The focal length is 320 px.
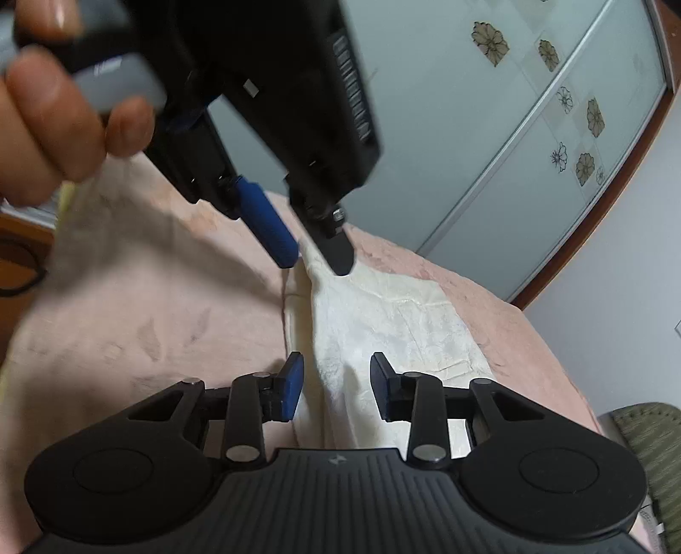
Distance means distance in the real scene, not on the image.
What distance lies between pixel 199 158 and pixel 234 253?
0.115 m

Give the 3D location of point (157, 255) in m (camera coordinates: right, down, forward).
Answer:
(-0.110, -0.019, 0.169)

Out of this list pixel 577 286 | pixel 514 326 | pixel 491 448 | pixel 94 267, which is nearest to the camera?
pixel 491 448

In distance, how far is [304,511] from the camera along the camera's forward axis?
4.3 cm

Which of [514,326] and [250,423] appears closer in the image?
[250,423]

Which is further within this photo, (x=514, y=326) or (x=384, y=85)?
(x=384, y=85)

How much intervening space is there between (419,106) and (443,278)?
49.4cm

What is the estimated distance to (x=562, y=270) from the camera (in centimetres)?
136.1

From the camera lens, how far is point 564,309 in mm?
1315

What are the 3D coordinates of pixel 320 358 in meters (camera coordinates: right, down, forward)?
(-0.009, 0.034, 0.151)

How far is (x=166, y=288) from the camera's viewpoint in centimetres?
15.8

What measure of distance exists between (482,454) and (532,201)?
4.180 feet

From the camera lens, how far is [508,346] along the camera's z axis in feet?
1.364

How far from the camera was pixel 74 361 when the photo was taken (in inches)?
3.82

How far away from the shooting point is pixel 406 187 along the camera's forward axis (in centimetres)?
81.9

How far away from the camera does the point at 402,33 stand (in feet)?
1.733

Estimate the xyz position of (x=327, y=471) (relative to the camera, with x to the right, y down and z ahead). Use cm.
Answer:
(-0.2, 3.5, 5.3)

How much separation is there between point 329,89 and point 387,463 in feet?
0.269

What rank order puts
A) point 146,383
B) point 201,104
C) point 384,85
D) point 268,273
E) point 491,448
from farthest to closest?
1. point 384,85
2. point 268,273
3. point 146,383
4. point 201,104
5. point 491,448

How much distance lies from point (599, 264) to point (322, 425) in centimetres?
169.7

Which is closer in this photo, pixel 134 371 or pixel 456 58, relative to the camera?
pixel 134 371

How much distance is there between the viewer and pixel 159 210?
19.6 cm

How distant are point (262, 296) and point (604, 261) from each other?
1.695 m
